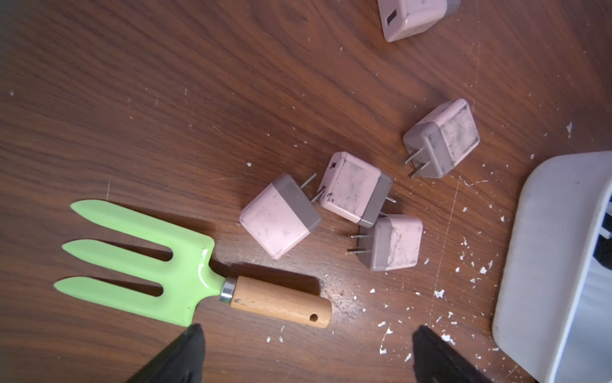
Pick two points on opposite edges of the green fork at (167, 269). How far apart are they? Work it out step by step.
True span ≈ 18.9 cm
Edge pixels: (66, 243), (331, 313)
Apparent span = sqrt((331 - 66)^2 + (313 - 243)^2) = 274 px
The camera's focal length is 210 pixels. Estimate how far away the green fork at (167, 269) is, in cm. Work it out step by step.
Distance from the camera = focal length * true span / apparent span = 210 * 18.9 / 274 = 14.5 cm
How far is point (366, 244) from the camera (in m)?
0.183
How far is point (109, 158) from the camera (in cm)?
13.6
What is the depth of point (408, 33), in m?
0.155
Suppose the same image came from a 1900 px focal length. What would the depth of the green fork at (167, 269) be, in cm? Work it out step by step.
Distance from the camera = focal length * true span / apparent span = 1900 * 18.9 / 274 = 131.1 cm
